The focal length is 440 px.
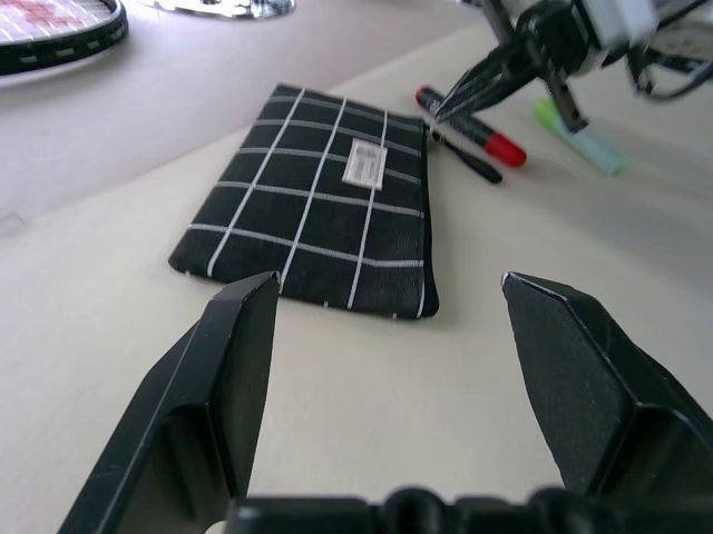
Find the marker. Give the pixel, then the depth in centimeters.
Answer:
(472, 127), 36.6 centimeters

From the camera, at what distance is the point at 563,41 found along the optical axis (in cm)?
27.0

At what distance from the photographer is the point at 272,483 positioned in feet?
0.520

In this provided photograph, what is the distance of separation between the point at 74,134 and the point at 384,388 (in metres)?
0.263

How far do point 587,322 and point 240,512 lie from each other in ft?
0.194

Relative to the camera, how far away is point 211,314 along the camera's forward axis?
75mm

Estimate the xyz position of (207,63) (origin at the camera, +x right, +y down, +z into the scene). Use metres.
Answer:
(-0.134, -0.187, 0.398)

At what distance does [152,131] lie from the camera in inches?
12.03

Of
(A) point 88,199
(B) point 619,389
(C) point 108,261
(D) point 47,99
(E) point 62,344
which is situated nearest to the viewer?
(B) point 619,389

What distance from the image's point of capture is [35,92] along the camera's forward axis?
31.4cm

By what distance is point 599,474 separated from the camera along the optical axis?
65mm

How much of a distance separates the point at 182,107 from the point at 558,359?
0.340 meters

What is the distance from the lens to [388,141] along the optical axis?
0.323 m

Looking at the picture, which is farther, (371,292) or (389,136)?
(389,136)

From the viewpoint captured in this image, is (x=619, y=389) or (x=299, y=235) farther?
(x=299, y=235)

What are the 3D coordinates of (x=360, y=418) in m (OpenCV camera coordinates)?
(0.002, 0.063, 0.182)

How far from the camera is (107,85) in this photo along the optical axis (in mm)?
340

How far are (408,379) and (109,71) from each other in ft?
1.132
